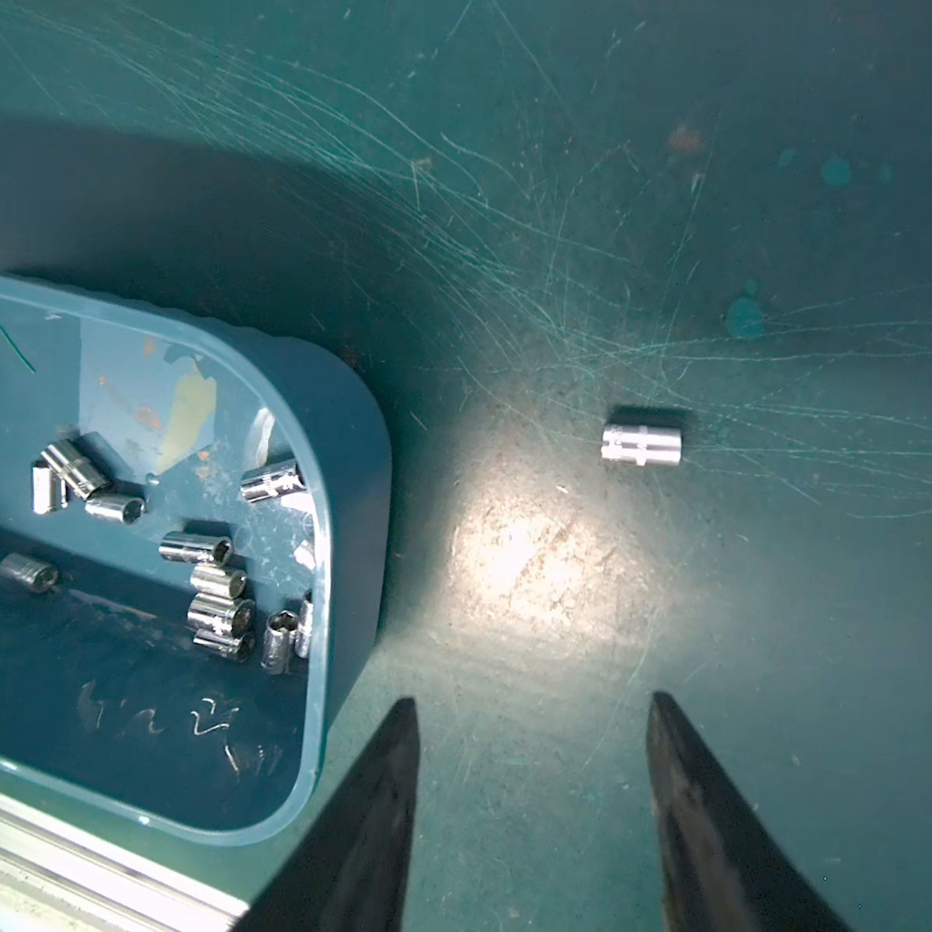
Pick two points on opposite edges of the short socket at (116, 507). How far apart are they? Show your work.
Physical size ~ 2.5 cm
Edges: (85, 500), (143, 513)
Size in the image = sqrt((143 - 85)**2 + (513 - 500)**2) = 59 px
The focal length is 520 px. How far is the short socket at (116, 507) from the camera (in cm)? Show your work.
Distance from the camera = focal length * physical size / size in the image = 520 * 2.5 / 59 = 22.0 cm
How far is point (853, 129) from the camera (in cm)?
15.2
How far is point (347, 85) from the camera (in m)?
0.177
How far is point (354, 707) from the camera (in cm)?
23.4
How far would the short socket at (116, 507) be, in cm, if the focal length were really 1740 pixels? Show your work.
Distance from the camera = focal length * physical size / size in the image = 1740 * 2.5 / 59 = 73.7 cm
